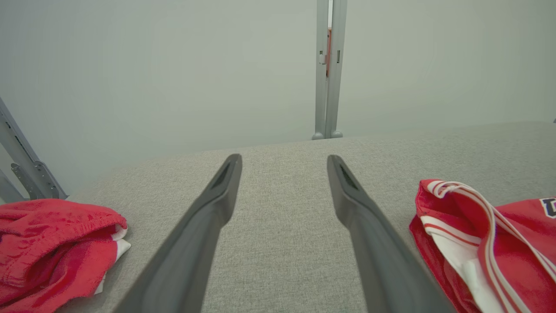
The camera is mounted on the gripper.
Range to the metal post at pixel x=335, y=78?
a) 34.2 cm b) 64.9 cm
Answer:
b)
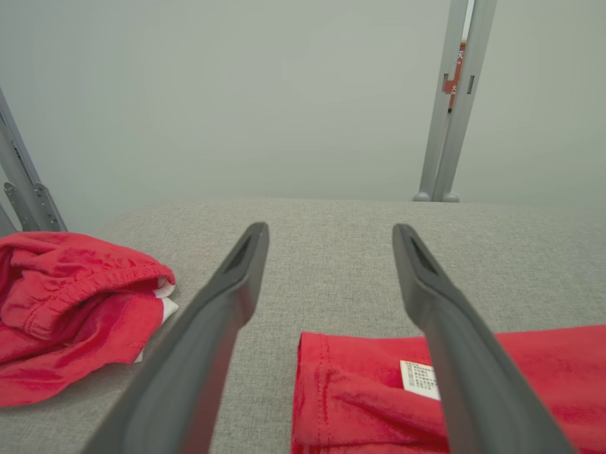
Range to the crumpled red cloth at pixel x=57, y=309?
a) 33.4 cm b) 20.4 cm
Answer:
b)
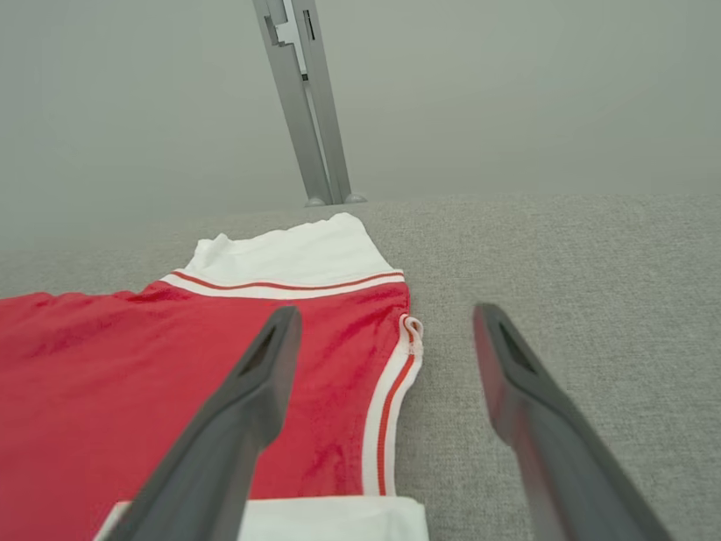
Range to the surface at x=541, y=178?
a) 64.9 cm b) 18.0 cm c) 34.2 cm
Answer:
a)
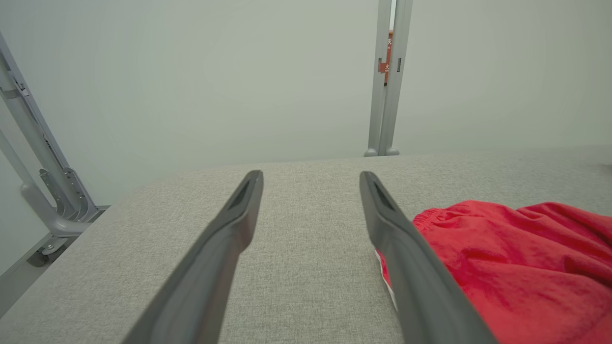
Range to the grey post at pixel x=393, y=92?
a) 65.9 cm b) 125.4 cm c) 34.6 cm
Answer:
a)
